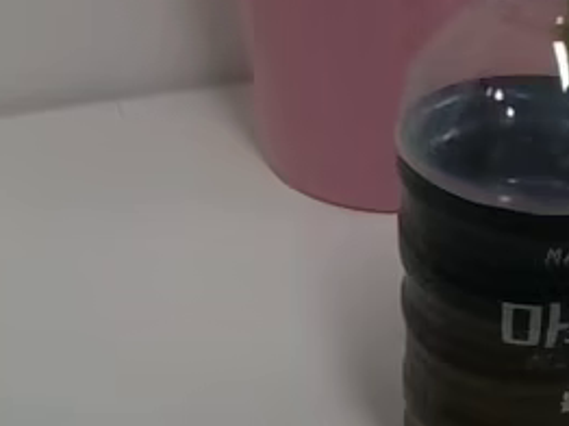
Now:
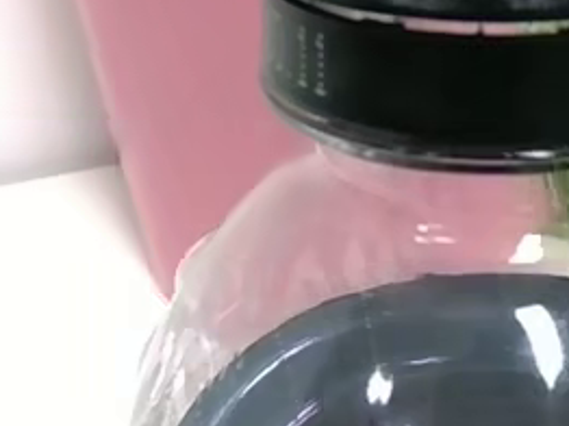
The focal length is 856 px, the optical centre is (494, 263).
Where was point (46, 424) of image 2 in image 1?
[194, 244]
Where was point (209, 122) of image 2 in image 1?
[321, 28]
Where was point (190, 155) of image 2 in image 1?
[304, 53]
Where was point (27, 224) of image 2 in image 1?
[160, 119]
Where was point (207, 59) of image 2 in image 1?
out of view
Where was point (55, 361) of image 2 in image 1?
[194, 207]
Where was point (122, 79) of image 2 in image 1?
out of view
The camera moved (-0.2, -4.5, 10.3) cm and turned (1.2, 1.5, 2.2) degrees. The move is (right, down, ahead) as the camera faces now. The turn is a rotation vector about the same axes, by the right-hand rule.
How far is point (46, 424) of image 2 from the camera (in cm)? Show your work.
Match in image 1: (194, 244)
Lens distortion: small
With the camera's turn undone = (194, 244) rotated by (-1.2, -1.5, -2.2) degrees = (168, 274)
Disparity in y = 274 - 424 = -150 px
Pixels from centre = 274 - 263 = 11 px
Depth = (focal length * move down - pixels from centre * move ahead) / disparity = (856 * (-4.5) - 11 * 10.3) / (-150) = (-3852 - 113.3) / (-150) = -3965.3 / (-150) = 26.4 cm
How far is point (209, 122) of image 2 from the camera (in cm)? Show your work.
Match in image 1: (321, 28)
Lens distortion: small
With the camera's turn undone = (321, 28) rotated by (-1.2, -1.5, -2.2) degrees = (290, 53)
Disparity in x = 290 - 209 = 81 px
Pixels from centre = 290 - 494 = -204 px
Depth = (focal length * move right - pixels from centre * move ahead) / disparity = (856 * (-0.2) - (-204) * 10.3) / 81 = (-171.2 - (-2101.2)) / 81 = 1930 / 81 = 23.8 cm
